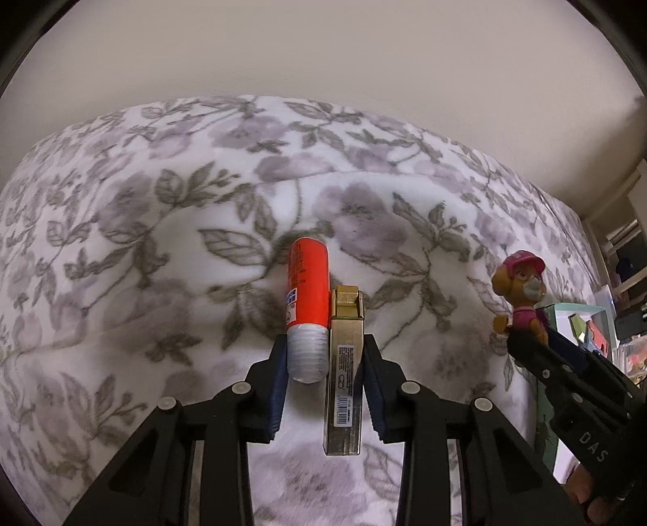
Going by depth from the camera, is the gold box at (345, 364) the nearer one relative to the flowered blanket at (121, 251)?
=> Yes.
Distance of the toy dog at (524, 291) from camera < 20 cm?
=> Yes.
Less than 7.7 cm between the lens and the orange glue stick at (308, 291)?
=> No.
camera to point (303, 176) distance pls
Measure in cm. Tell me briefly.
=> From the lens, point (303, 176) is about 19.4 cm away.
